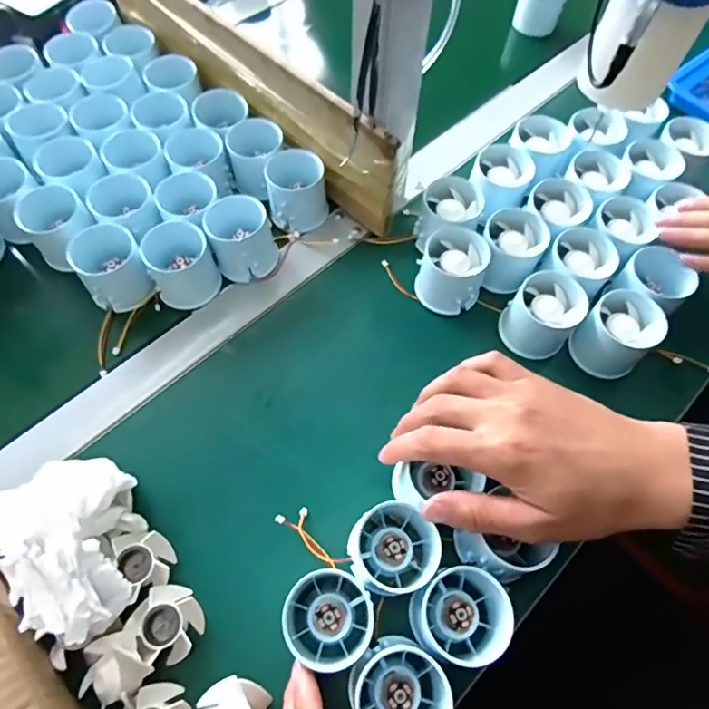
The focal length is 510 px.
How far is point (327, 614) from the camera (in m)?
0.288
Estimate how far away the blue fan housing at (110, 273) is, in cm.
41.7
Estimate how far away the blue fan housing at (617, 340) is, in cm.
39.8
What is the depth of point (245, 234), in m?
0.408
